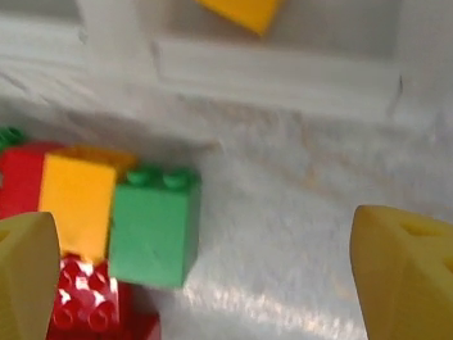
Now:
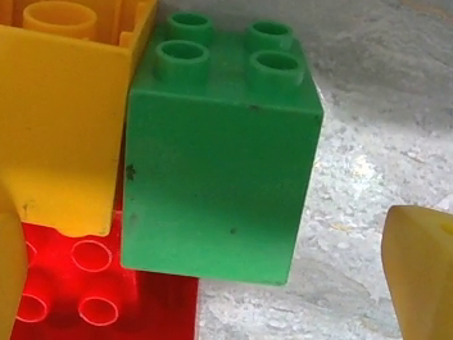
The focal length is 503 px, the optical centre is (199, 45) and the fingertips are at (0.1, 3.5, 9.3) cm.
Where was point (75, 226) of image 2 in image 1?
[90, 252]
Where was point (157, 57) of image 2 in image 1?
[128, 176]
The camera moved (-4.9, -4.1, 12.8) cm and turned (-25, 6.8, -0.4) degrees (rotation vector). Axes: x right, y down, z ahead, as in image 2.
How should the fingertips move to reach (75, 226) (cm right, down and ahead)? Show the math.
Same point in image 1: (90, 252)
Lens distortion: small
Without the rotation = (90, 252) rotated by (25, -6.8, 0.4) degrees = (35, 23)
Shift in y = 23 - 226 = -203 px
Pixels from centre = 23 - 45 = -22 px
Depth = (focal length × move down - pixels from centre × move ahead) / shift = (503 × (-4.1) - (-22) × 12.8) / (-203) = (-2062.3 - (-281.6)) / (-203) = -1780.7 / (-203) = 8.8 cm
Right of the camera = (x - centre x) × depth / focal length = (75 - 199) × 8.8 / 503 = -2.2 cm
Down from the camera = (y - centre y) × depth / focal length = (226 - 45) × 8.8 / 503 = 3.2 cm
From the fingertips = (right, down, depth) - fingertips = (-2.2, 3.2, 8.8) - (0.1, 3.5, 9.3) = (-2.3, -0.3, -0.5) cm
Is that point where the fingertips would close? maybe
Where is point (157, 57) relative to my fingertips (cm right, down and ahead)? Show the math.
Same point in image 1: (128, 176)
Lens distortion: small
Without the rotation = (128, 176) rotated by (25, -6.8, 0.4) degrees = (66, -48)
Shift in y = -48 - 57 = -105 px
Pixels from centre = -48 - 45 = -93 px
Depth = (focal length × move down - pixels from centre × move ahead) / shift = (503 × (-4.1) - (-93) × 12.8) / (-105) = (-2062.3 - (-1190.4)) / (-105) = -871.9 / (-105) = 8.3 cm
Right of the camera = (x - centre x) × depth / focal length = (157 - 199) × 8.3 / 503 = -0.7 cm
Down from the camera = (y - centre y) × depth / focal length = (57 - 45) × 8.3 / 503 = 0.2 cm
From the fingertips = (right, down, depth) - fingertips = (-0.7, 0.2, 8.3) - (0.1, 3.5, 9.3) = (-0.8, -3.3, -1.0) cm
Is that point where the fingertips would close? no
